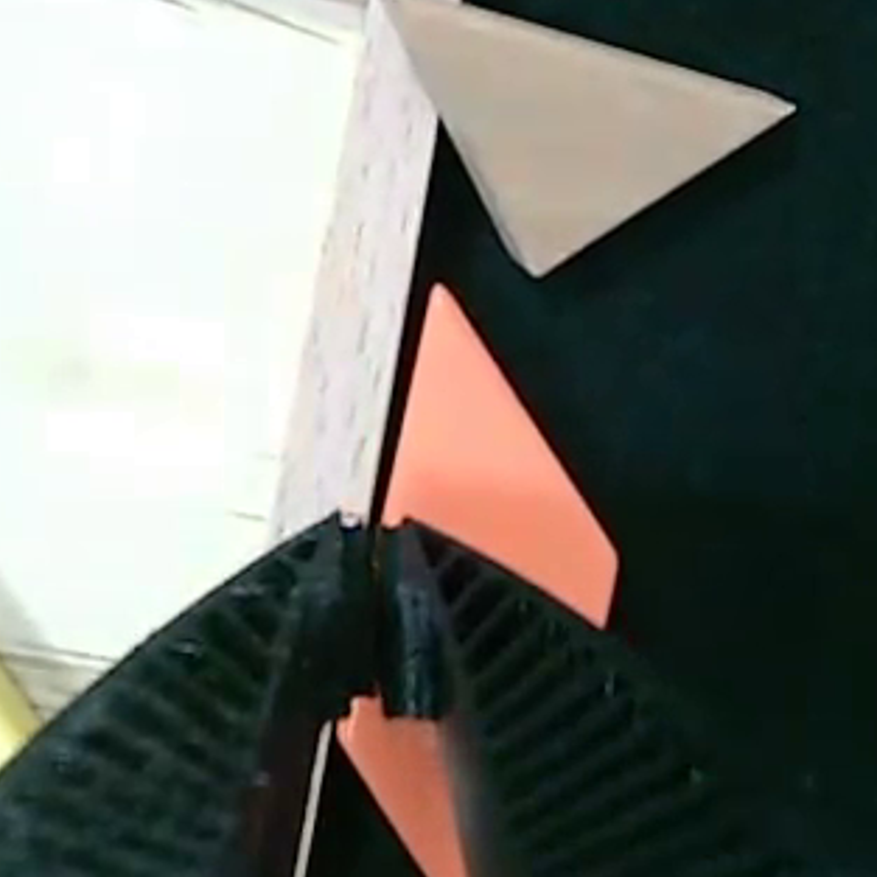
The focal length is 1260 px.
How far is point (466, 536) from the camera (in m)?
0.141
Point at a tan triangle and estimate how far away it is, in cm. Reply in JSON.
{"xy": [578, 133], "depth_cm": 14.1}
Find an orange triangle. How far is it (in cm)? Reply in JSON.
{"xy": [477, 474], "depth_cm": 14.2}
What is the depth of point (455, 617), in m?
0.116
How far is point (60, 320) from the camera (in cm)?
14.0
